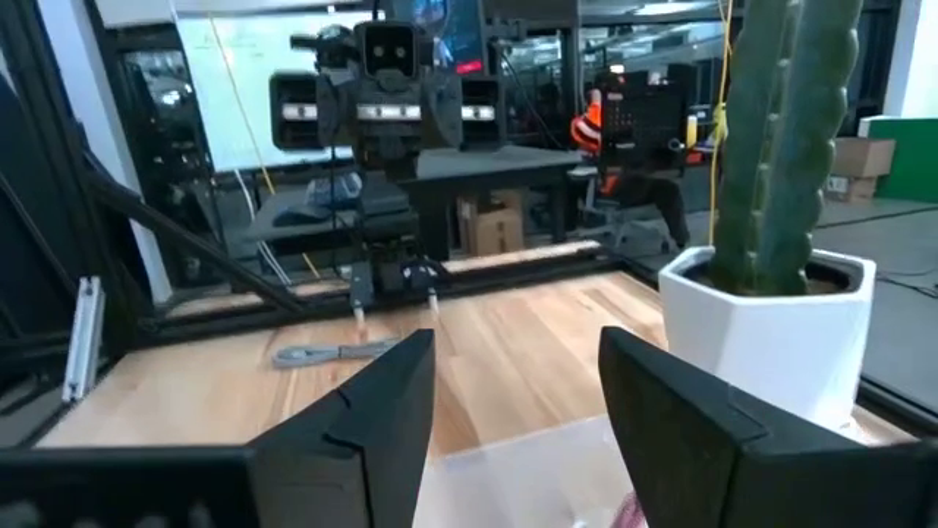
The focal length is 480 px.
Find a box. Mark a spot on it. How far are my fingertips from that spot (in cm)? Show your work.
Where the fingertips would meet: at (523, 346), depth: about 10.9 cm
Box: at (865, 154), depth: about 429.3 cm
Ahead = object depth - fingertip depth = 429.3 - 10.9 = 418.4 cm
Right of the fingertips: about 352.0 cm
Down from the fingertips: about -102.1 cm
Distance = sqrt(ahead^2 + right^2 + down^2) = sqrt(418.4^2 + 352.0^2 + (-102.1)^2) = 556.2 cm
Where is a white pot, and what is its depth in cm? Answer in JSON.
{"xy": [777, 343], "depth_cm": 31.1}
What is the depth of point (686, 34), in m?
3.84
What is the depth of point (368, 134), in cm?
39.2
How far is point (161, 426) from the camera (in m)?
0.47
